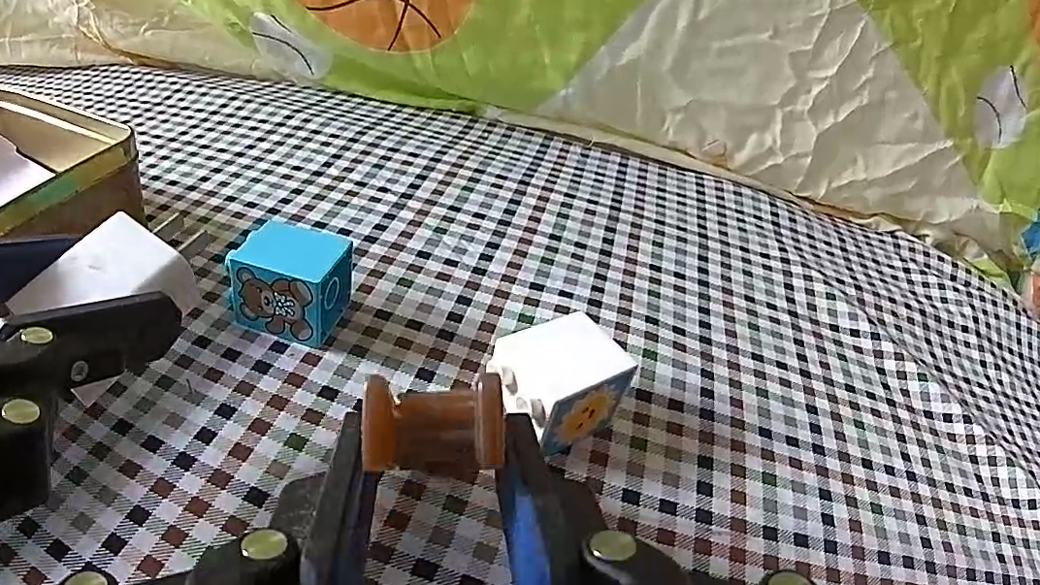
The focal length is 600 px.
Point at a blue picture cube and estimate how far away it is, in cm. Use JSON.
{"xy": [287, 272], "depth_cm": 20.8}
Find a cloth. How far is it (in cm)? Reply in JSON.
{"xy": [842, 407], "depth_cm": 21.9}
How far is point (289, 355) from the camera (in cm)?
21.6
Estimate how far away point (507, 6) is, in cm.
35.2
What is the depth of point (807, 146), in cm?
34.9
